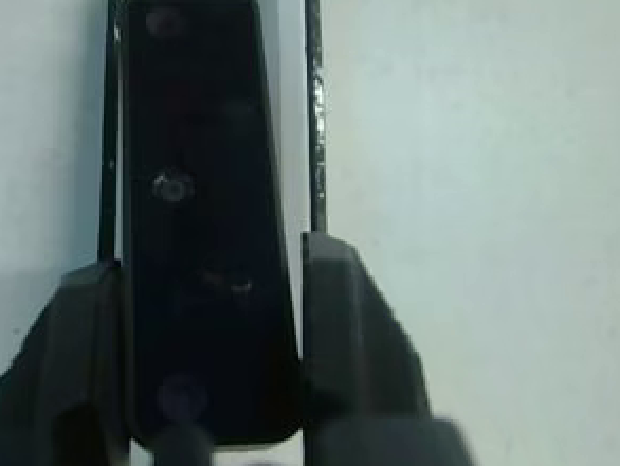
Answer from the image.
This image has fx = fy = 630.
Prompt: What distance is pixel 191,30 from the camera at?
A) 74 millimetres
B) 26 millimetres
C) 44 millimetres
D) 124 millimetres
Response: D

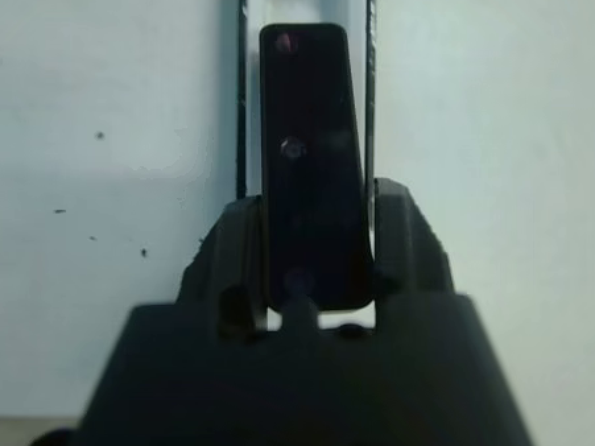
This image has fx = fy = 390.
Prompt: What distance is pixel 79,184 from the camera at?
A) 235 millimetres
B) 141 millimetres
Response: B

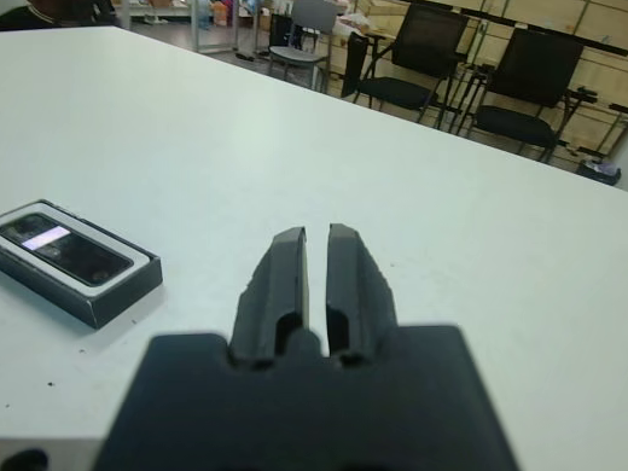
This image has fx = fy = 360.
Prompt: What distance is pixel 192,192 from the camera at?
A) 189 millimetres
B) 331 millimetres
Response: B

